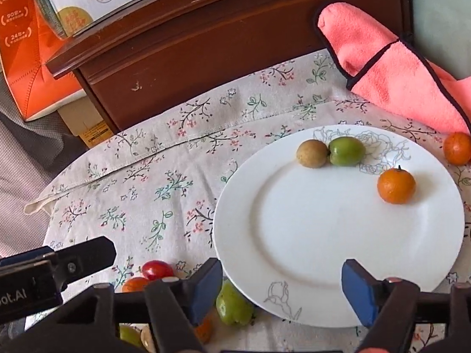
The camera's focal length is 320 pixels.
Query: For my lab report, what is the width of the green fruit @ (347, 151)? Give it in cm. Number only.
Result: 3.2
